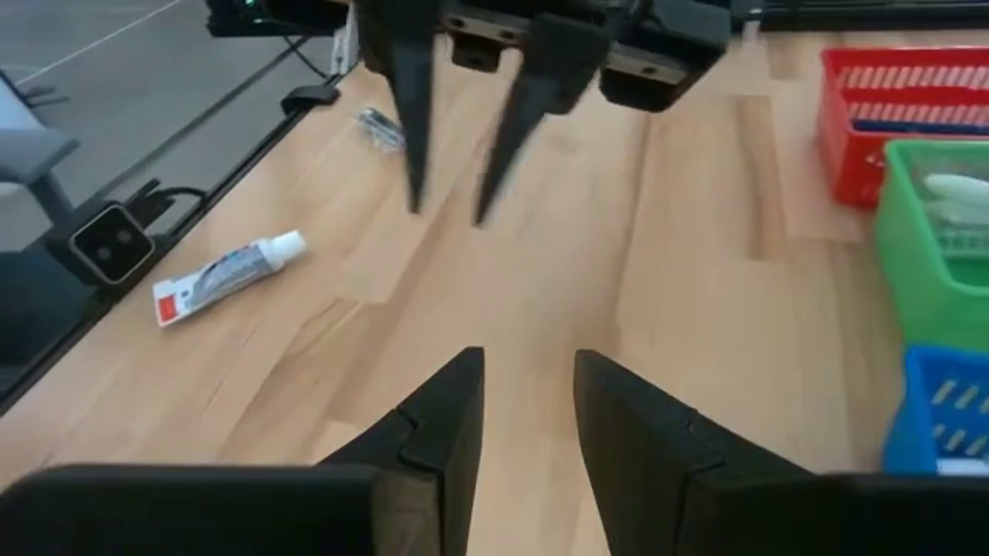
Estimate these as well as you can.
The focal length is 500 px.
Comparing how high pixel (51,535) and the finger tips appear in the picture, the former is lower.
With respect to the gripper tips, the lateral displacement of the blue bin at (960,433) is 17.4cm right.
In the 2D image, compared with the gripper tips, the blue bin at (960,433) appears lower.
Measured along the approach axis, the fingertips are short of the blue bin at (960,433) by 6.7cm.
